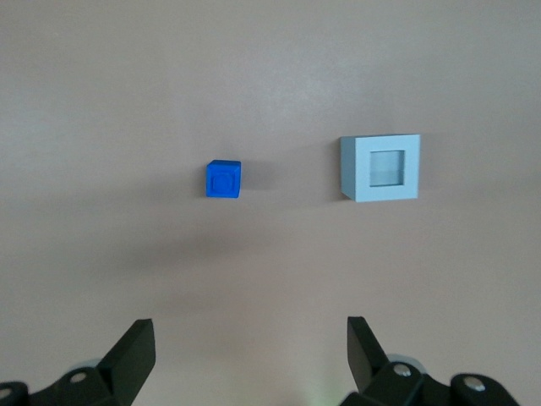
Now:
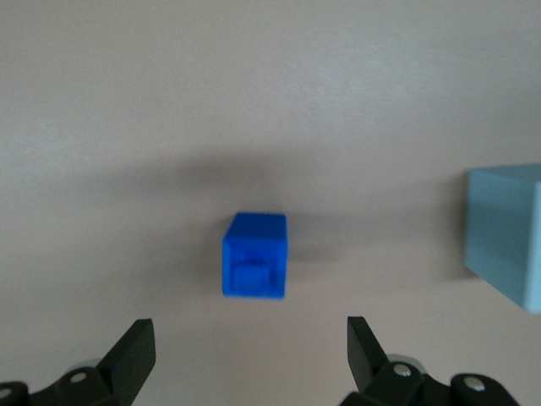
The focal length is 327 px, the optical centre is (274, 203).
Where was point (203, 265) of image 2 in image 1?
[192, 191]
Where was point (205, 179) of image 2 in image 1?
[195, 140]
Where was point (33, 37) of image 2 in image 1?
[100, 56]
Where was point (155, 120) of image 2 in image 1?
[168, 105]
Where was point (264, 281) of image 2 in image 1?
[228, 186]
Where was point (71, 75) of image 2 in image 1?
[120, 78]
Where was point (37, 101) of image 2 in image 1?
[99, 92]
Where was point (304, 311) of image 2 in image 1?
[252, 220]
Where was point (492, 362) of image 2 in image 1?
[360, 251]
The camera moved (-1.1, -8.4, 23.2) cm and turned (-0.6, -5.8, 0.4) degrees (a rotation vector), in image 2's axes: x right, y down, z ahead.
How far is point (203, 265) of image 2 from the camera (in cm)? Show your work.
In image 1: (192, 191)
Lens distortion: small
Without the rotation = (192, 191) rotated by (0.6, 5.8, -0.4) degrees = (226, 188)
Shift in y = 188 − 265 = -77 px
Pixels from centre = 188 − 203 = -15 px
Depth = (focal length × move down − pixels from centre × move ahead) / shift = (327 × (-8.4) − (-15) × 23.2) / (-77) = (-2746.8 − (-348)) / (-77) = -2398.8 / (-77) = 31.2 cm
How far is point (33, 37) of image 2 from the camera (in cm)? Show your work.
In image 1: (100, 56)
Lens distortion: small
Without the rotation = (100, 56) rotated by (0.6, 5.8, -0.4) degrees = (139, 60)
Shift in x = 139 − 33 = 106 px
Pixels from centre = 139 − 274 = -135 px
Depth = (focal length × move right − pixels from centre × move ahead) / shift = (327 × (-1.1) − (-135) × 23.2) / 106 = (-359.7 − (-3132)) / 106 = 2772.3 / 106 = 26.2 cm
